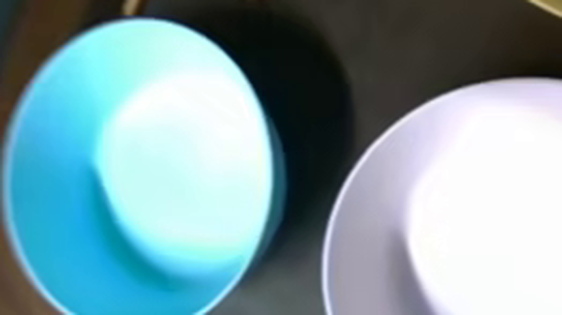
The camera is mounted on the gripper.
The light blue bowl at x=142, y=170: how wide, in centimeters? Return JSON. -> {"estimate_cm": 11.7}
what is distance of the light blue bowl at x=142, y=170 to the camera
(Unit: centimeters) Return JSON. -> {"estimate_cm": 30.8}
